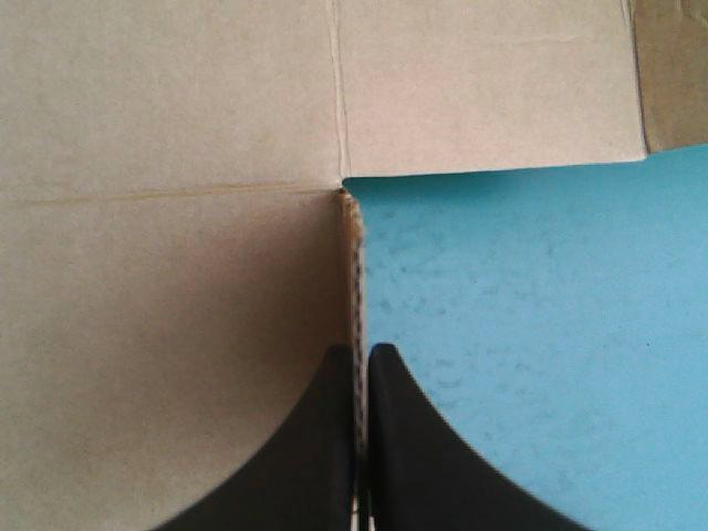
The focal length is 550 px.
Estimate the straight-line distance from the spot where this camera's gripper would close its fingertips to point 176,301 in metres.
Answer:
0.07

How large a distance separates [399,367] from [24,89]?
0.14m

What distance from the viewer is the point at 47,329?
0.513 feet

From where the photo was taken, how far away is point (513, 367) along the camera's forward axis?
0.21 metres

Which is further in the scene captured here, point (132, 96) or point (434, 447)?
point (132, 96)

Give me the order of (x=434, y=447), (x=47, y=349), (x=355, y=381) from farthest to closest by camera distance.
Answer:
(x=47, y=349) > (x=355, y=381) > (x=434, y=447)

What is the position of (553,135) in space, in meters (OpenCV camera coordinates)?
(0.069, -0.036, 0.189)

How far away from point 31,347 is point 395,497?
5.13 inches

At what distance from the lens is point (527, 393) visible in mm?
210

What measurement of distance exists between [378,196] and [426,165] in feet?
0.08

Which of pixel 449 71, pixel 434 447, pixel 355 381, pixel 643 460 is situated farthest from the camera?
pixel 643 460

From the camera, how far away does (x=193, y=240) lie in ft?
0.55

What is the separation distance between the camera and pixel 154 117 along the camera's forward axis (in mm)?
167

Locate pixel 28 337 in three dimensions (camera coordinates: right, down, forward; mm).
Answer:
(-91, 28, 155)

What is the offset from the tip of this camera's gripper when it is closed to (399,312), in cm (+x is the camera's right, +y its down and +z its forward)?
(1.6, -0.6, 7.4)

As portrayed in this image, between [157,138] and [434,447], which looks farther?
[157,138]

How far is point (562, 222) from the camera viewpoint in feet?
0.74

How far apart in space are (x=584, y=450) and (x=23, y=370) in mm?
198

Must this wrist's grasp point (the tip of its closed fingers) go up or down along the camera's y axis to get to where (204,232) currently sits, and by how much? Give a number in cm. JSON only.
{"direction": "up", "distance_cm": 3.4}

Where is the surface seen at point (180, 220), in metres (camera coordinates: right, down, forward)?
(-0.052, -0.006, 0.167)

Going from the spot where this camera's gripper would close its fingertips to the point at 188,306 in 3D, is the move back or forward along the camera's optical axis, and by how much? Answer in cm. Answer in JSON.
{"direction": "forward", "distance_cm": 4.3}

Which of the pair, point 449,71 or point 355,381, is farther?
point 449,71

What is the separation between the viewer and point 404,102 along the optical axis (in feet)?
0.59

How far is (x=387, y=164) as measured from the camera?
0.588 ft

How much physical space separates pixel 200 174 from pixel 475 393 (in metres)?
0.12

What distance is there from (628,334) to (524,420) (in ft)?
0.20

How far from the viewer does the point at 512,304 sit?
8.38 inches
